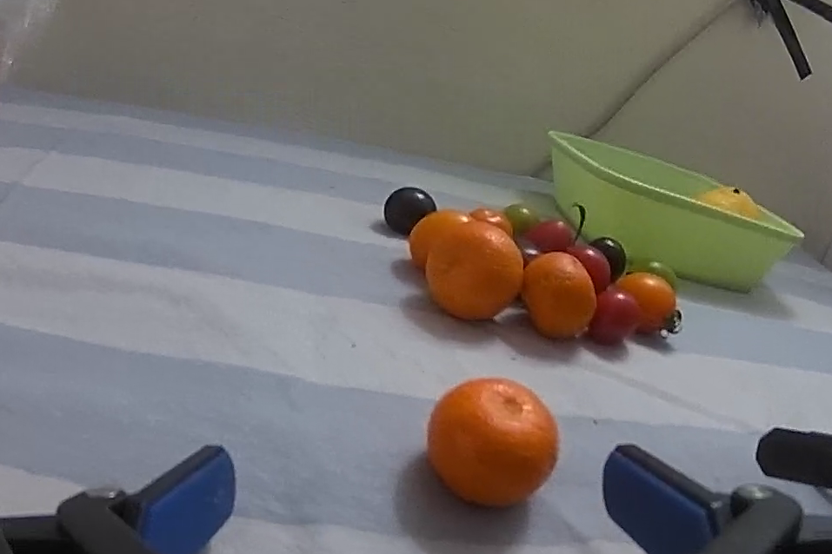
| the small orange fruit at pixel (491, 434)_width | 1.4 in |
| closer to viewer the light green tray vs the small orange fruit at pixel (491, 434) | The small orange fruit |
